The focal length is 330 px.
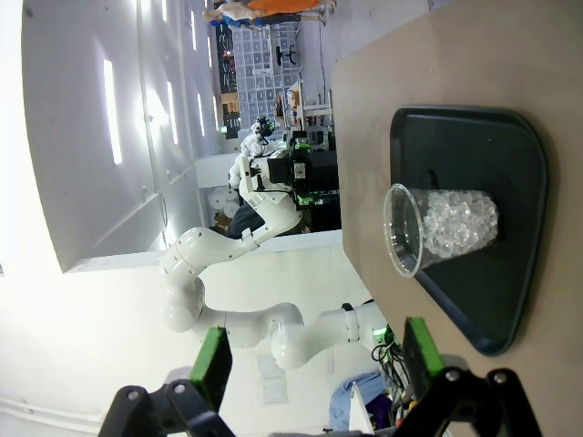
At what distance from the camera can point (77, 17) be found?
6.313 ft

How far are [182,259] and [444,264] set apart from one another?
61.7 cm

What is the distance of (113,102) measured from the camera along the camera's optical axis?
2.75 m

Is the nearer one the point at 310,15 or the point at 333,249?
the point at 333,249

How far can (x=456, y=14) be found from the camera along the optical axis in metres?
0.28

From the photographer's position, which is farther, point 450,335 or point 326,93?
point 326,93

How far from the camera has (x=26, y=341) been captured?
6.195 feet

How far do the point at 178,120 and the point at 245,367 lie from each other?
4143 mm

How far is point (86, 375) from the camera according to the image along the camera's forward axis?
2027 mm

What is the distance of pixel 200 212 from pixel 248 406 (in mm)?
4362

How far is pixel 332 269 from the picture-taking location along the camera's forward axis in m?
1.99

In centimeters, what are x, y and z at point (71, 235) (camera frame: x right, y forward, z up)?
(-164.0, 203.6, -5.0)

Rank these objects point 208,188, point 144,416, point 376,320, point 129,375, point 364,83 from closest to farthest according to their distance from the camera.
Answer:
point 144,416 < point 364,83 < point 376,320 < point 129,375 < point 208,188

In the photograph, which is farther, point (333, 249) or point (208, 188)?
point (208, 188)

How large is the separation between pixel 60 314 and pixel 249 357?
4.681 feet

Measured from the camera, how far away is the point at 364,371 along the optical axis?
7.678 ft

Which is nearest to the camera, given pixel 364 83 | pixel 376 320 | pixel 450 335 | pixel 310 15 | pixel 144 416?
pixel 144 416

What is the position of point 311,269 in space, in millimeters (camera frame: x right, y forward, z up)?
(117, 1972, -252)

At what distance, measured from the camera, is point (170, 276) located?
0.80m

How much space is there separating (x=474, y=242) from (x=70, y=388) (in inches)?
118.72

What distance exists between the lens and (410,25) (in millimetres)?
394

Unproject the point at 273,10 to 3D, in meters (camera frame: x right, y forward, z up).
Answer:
(-0.221, 3.324, 2.643)

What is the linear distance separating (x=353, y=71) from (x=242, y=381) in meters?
2.27
